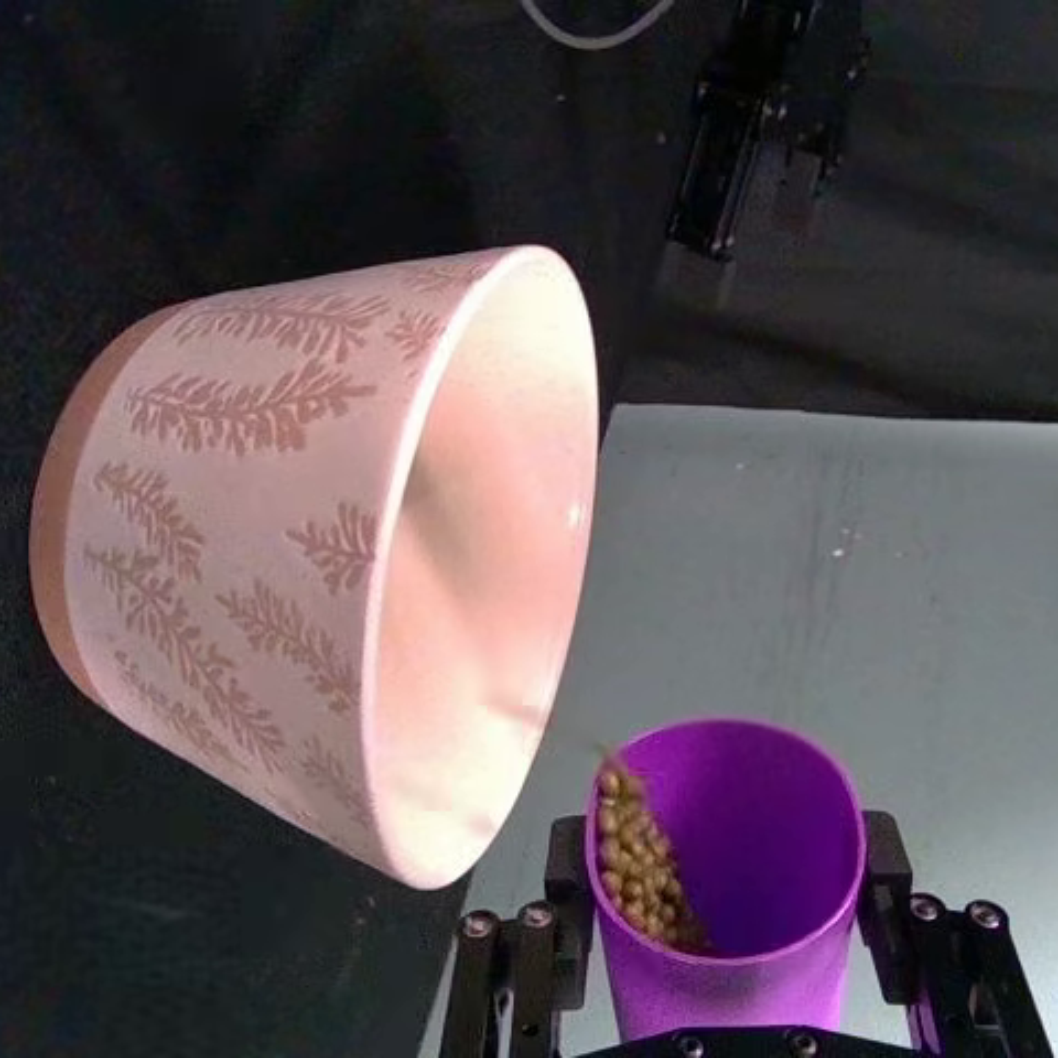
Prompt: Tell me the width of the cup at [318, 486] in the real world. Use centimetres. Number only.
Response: 13.5

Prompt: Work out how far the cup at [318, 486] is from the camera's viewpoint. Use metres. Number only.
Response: 0.131

